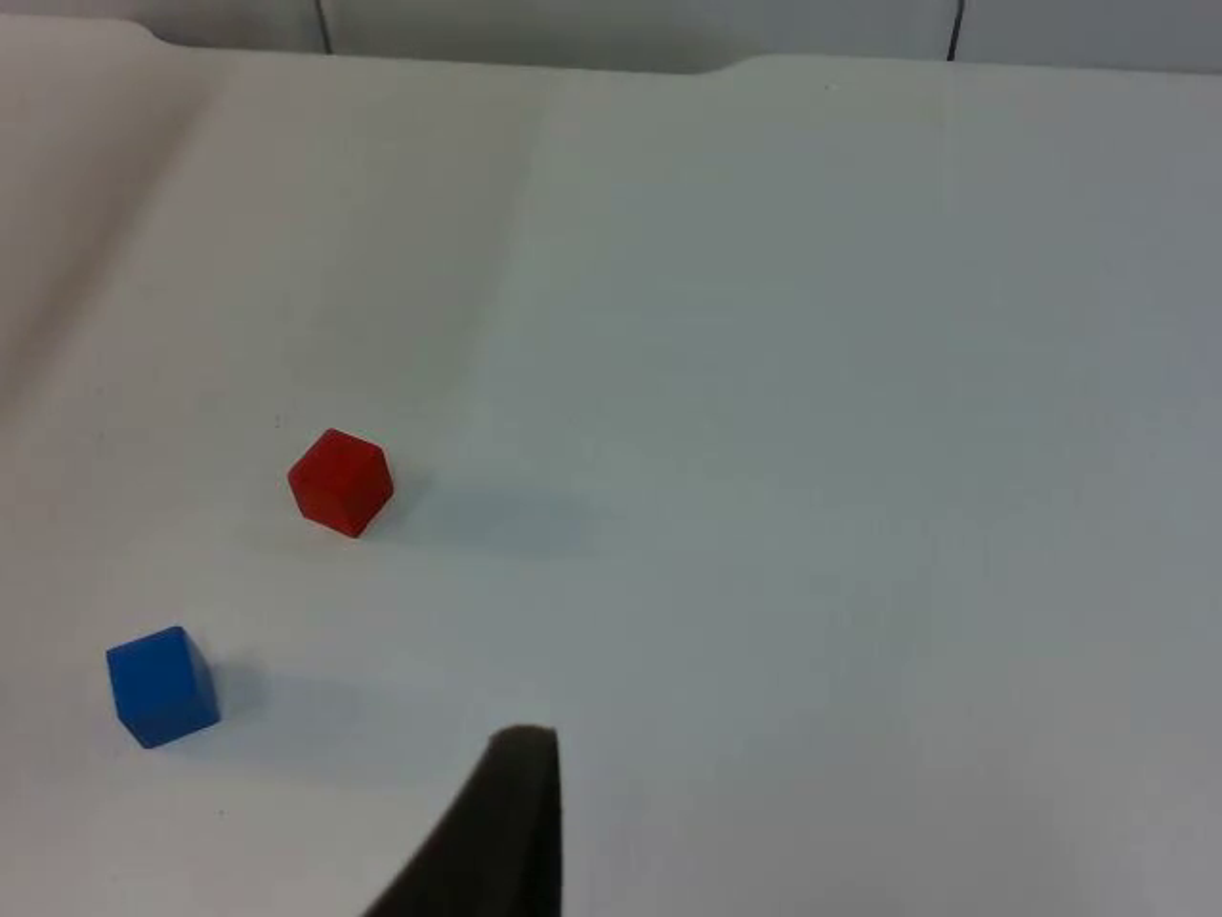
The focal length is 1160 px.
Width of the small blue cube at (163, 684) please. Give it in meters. About 0.036 meters.
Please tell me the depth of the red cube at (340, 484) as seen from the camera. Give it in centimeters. About 47.7 centimeters.
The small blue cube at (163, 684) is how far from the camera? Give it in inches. About 16.4 inches.
